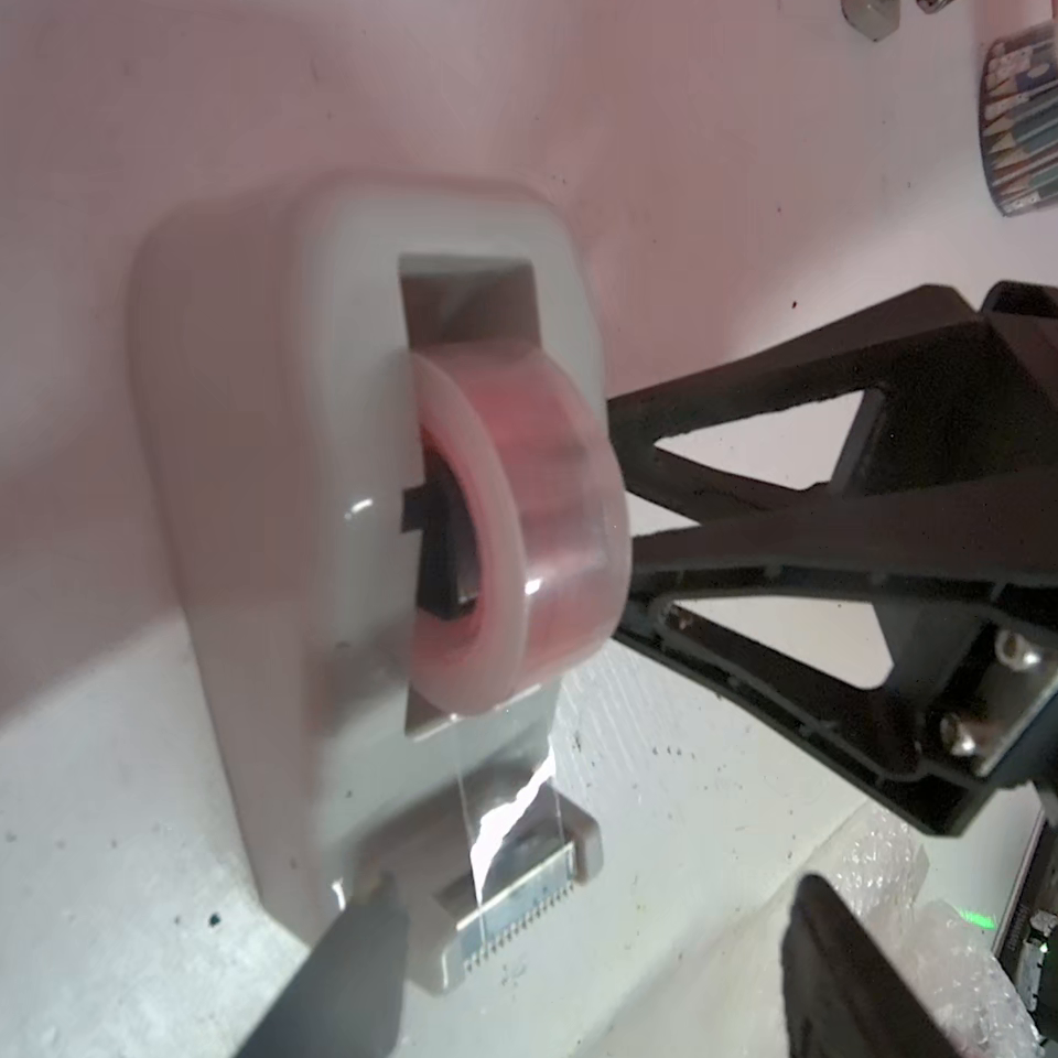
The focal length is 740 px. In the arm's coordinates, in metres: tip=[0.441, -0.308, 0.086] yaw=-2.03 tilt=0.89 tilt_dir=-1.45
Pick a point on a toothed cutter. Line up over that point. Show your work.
Toothed cutter: at (511, 916)
Where the gripper would land: (429, 826)
Error right in the image ≈ 0.010 m
Error up in the image ≈ -0.015 m
Image right, in the arm's axes = (cos(yaw), sin(yaw)) = (cos(-2.03), sin(-2.03)) = (-0.443, -0.896)
Image up, in the arm's axes = (-sin(yaw), cos(yaw)) = (0.896, -0.443)
Move = error right · image right + error up · image up = 0.010 · (-0.443, -0.896) + (-0.015) · (0.896, -0.443) = (-0.018, -0.002) m
Target = tip + move = (0.441, -0.308) + (-0.018, -0.002) = (0.423, -0.310) m
Length of the move = √((-0.018)² + (-0.002)²) = 0.018 m
Lined up before moving (within 0.02 m)? 0.018 < 0.02, so yes
